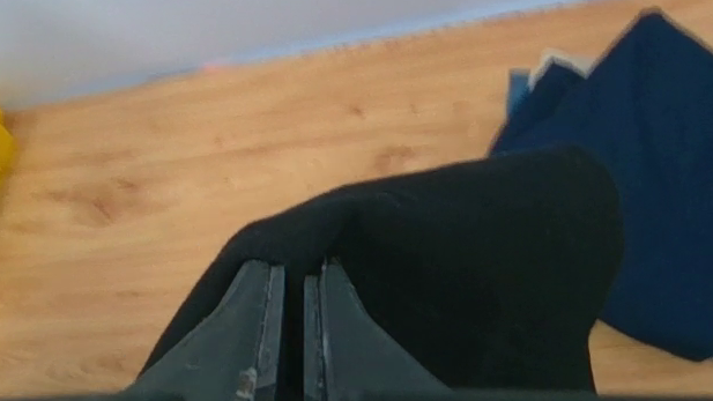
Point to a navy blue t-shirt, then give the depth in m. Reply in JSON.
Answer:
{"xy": [692, 173], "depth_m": 0.545}

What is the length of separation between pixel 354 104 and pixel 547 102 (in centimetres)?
21.3

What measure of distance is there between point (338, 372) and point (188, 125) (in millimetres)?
740

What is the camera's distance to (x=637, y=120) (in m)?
0.58

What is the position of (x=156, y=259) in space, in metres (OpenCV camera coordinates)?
(-0.199, 0.058, 0.729)

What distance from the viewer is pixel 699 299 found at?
1.657ft

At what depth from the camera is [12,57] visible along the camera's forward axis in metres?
0.81

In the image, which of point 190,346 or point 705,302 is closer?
point 190,346

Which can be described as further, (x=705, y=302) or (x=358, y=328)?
(x=705, y=302)

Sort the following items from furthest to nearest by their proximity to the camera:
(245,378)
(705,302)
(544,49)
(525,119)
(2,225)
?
1. (2,225)
2. (544,49)
3. (525,119)
4. (705,302)
5. (245,378)

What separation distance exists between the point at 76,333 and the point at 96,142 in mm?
223

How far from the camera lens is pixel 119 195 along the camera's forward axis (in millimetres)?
775

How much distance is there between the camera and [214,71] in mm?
824

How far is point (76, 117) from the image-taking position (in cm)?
84.2

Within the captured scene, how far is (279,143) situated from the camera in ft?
2.48

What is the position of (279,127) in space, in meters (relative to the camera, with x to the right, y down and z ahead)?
(-0.081, -0.076, 0.767)

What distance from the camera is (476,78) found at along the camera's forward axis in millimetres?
738
